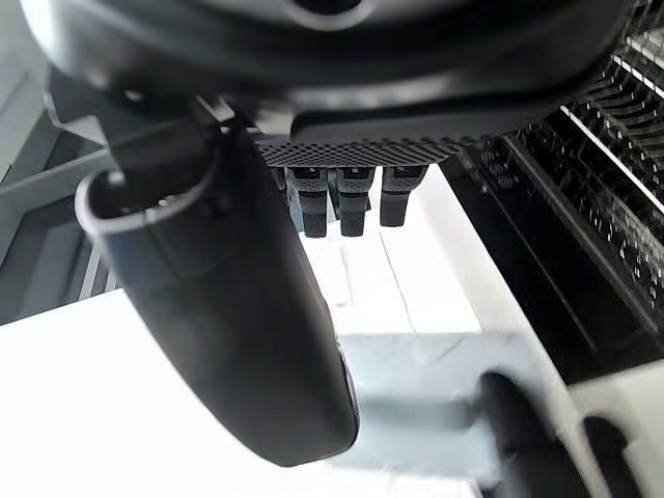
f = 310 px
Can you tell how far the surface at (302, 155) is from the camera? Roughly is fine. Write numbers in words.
seventy-four millimetres
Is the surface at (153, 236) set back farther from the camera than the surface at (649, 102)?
no
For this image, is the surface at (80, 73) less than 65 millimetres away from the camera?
yes
